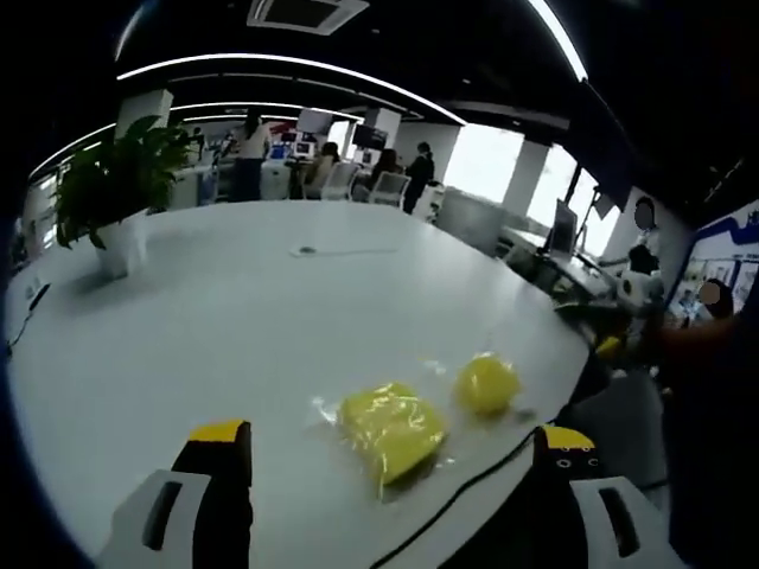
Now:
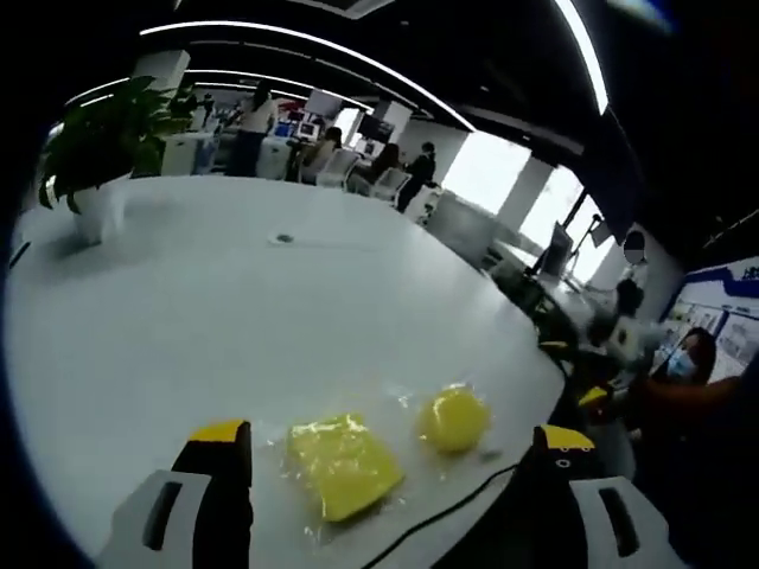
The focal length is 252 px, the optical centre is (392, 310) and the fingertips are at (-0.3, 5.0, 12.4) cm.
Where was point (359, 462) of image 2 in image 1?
[410, 422]
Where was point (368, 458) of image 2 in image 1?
[417, 418]
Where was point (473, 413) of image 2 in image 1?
[503, 378]
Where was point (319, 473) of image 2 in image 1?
[375, 435]
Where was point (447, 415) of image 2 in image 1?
[480, 378]
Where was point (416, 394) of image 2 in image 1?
[449, 367]
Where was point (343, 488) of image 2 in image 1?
[399, 445]
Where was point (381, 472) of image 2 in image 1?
[431, 428]
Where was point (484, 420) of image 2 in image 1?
[514, 384]
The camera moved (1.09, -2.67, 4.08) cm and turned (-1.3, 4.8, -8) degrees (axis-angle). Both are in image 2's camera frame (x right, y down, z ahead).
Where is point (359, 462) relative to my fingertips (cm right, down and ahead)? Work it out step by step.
Same point in image 1: (410, 422)
Lens distortion: too large to triangulate
Depth by eye ≈ 17.9 cm
Right of the camera ≈ -2.7 cm
Down from the camera ≈ 12.6 cm
From the fingertips = (right, down, depth) - fingertips = (-2.7, 12.6, 17.9) - (-0.3, 5.0, 12.4) = (-2.4, 7.6, 5.5) cm
Between the fingers? no
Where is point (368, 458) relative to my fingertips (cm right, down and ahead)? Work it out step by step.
Same point in image 1: (417, 418)
Lens distortion: too large to triangulate
Depth by eye ≈ 18.6 cm
Right of the camera ≈ -2.1 cm
Down from the camera ≈ 12.5 cm
From the fingertips = (right, down, depth) - fingertips = (-2.1, 12.5, 18.6) - (-0.3, 5.0, 12.4) = (-1.8, 7.5, 6.2) cm
Between the fingers? no
